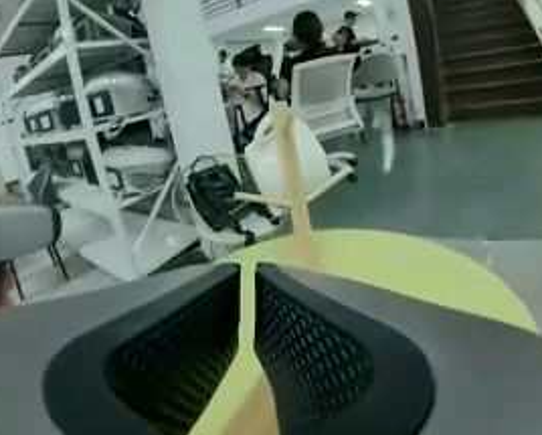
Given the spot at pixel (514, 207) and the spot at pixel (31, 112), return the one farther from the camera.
the spot at pixel (31, 112)
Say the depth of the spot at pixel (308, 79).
161 cm
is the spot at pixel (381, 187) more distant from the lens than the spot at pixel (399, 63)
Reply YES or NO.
NO
